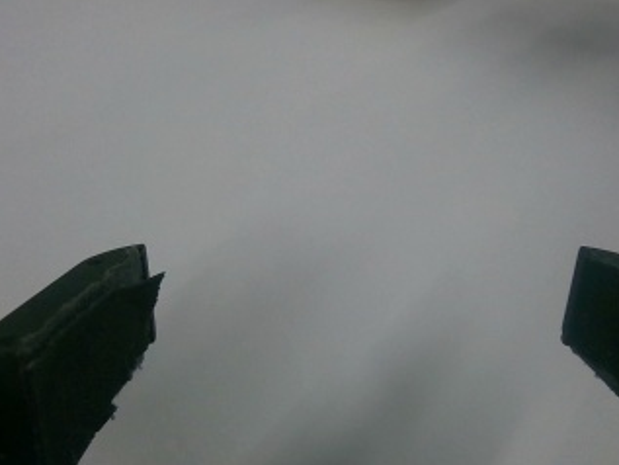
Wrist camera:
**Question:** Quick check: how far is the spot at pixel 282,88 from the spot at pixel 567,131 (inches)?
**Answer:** Looks like 7.0 in.

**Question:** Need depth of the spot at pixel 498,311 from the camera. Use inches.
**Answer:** 6.7 in or so.

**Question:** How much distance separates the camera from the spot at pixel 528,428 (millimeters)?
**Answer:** Depth: 141 mm.

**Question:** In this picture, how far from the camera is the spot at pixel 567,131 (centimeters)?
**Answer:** Depth: 25.5 cm.

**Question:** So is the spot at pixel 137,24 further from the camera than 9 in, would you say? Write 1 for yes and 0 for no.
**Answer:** 1

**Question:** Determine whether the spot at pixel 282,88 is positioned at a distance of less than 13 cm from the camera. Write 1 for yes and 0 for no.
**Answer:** 0

